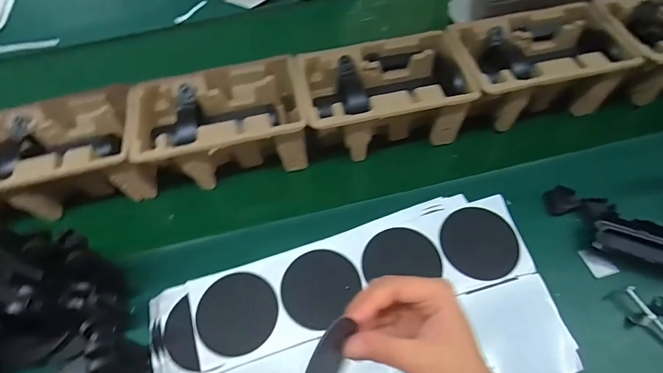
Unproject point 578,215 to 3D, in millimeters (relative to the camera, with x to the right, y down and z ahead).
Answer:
(322, 38, 505)

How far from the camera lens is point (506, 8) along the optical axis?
0.609 m

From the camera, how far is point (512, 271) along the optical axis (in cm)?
45.8

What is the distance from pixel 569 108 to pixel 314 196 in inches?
16.76

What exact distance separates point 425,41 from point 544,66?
16.5 centimetres

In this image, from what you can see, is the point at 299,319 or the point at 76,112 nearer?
the point at 299,319

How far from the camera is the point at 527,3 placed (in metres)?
0.593

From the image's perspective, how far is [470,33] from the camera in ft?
1.899

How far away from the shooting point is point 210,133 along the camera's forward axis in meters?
0.493

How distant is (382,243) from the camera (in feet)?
1.586

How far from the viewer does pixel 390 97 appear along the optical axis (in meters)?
0.507

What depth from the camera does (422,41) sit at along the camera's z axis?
22.51 inches

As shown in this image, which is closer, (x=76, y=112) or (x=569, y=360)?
(x=569, y=360)

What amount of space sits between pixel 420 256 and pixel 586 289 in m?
0.210

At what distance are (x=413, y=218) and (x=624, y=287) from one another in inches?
9.70

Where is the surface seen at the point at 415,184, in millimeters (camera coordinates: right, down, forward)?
(135, -3, 626)

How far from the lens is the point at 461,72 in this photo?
52.9cm

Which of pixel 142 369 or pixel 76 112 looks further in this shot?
pixel 76 112

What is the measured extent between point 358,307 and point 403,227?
248 millimetres

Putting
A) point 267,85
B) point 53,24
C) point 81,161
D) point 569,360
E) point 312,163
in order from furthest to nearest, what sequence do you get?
point 53,24 > point 312,163 > point 267,85 > point 81,161 > point 569,360

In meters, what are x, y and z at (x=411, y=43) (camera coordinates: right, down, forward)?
(0.118, -0.210, 0.570)

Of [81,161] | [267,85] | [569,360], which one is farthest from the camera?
[267,85]

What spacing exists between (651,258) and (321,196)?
17.98 inches
